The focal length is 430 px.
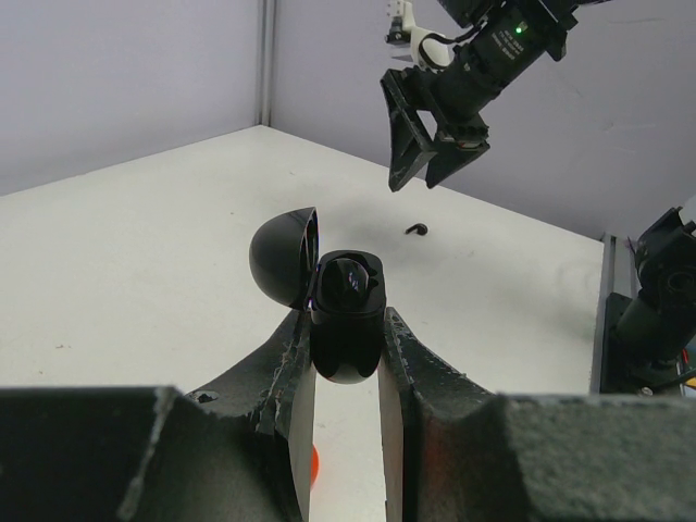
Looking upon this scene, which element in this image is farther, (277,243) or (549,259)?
(549,259)

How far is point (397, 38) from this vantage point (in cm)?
46.5

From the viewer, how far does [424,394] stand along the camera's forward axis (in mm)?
75

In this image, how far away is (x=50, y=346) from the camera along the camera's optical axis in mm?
355

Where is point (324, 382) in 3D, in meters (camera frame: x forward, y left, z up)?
(0.365, 0.020, -0.100)

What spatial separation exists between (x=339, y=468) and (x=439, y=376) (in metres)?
0.25

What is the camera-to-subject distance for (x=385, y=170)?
0.80 metres

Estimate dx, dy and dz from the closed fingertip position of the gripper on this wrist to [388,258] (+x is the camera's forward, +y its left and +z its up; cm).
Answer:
(39.4, -5.1, 2.7)

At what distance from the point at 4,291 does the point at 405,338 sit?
1.466 ft

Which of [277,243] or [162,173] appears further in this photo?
[162,173]

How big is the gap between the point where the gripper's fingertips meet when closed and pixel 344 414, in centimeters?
21.7

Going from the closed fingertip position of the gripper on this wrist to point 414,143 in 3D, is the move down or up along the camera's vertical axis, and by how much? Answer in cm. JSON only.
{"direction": "up", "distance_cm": 14.5}

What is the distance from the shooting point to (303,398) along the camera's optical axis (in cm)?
10.2

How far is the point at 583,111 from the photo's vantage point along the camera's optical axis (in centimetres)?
65.6

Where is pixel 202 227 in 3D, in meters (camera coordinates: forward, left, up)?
(0.541, 0.185, 0.047)

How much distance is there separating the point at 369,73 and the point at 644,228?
1.786 ft

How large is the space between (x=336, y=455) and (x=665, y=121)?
65.9 cm

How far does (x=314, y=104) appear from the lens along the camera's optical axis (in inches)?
34.47

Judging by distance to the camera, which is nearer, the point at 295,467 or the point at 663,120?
the point at 295,467

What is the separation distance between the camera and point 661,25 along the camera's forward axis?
57.3 centimetres

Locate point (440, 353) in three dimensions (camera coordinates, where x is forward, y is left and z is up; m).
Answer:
(0.414, -0.090, -0.086)

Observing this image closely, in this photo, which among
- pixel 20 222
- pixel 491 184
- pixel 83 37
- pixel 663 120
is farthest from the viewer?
pixel 491 184

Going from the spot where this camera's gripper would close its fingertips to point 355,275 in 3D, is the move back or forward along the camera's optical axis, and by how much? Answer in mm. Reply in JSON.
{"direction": "back", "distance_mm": 40}

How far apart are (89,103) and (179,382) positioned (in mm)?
488

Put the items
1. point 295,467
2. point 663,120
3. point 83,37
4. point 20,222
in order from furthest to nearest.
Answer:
point 663,120, point 83,37, point 20,222, point 295,467

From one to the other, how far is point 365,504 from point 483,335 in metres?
0.22

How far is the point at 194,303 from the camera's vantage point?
424 mm
